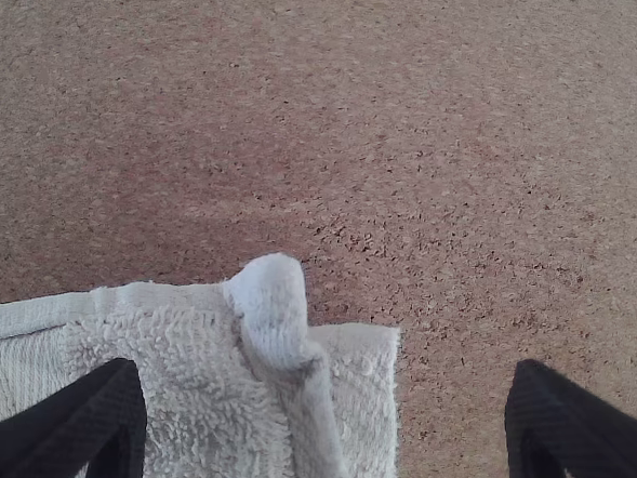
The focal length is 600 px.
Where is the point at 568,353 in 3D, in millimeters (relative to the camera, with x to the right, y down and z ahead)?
(66, 30, 144)

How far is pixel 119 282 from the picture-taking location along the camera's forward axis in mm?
142

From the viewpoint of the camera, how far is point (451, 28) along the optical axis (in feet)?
0.493

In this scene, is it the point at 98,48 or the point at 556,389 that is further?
the point at 98,48

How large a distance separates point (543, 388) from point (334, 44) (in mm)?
104

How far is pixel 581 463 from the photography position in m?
0.065

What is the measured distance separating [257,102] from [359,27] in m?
0.034

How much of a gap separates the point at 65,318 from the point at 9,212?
1.41 inches

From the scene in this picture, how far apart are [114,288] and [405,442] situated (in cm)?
8.1

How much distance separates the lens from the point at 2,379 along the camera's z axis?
0.431 feet

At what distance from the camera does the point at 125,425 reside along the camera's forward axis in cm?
8.9

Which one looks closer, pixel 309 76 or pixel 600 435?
pixel 600 435

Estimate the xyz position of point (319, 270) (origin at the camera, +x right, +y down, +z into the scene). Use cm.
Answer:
(0.0, 0.8, 14.4)

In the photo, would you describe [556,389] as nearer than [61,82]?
Yes

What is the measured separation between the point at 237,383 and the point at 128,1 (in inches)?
4.21

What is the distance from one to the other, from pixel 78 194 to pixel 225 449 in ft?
0.243

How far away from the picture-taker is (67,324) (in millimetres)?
134

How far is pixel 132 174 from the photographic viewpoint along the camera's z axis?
14.3cm

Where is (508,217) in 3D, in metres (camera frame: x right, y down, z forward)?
(0.048, -0.005, 0.146)

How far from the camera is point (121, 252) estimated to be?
14.2 centimetres

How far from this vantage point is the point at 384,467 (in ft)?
0.456
